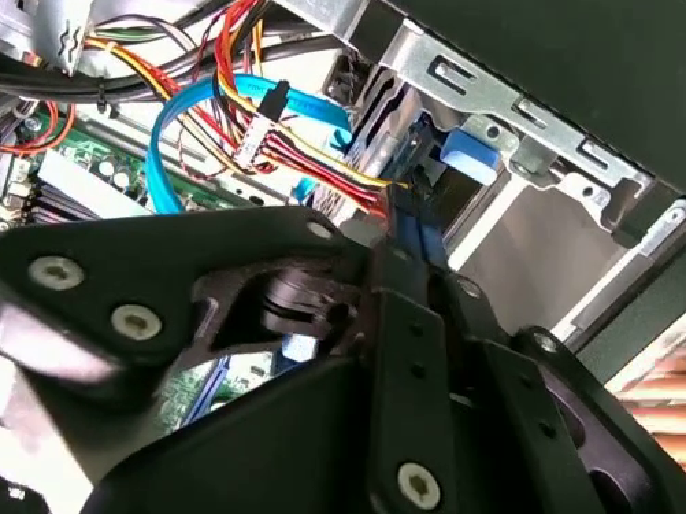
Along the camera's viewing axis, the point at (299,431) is 7.3 cm out.
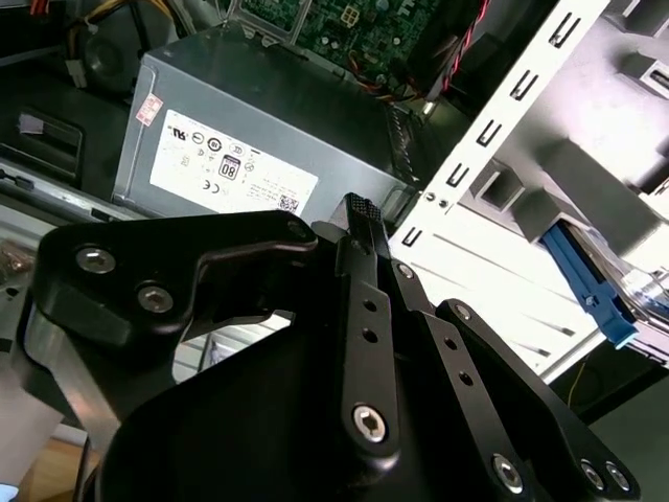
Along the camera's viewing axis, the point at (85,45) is 31.4 cm out.
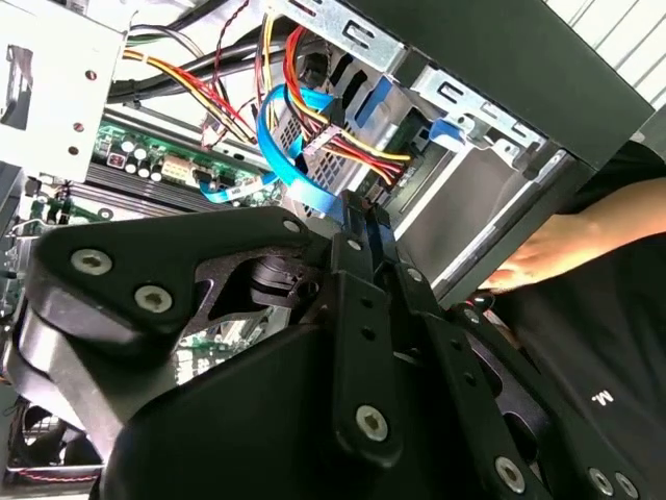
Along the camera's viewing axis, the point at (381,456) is 6.0 cm out.
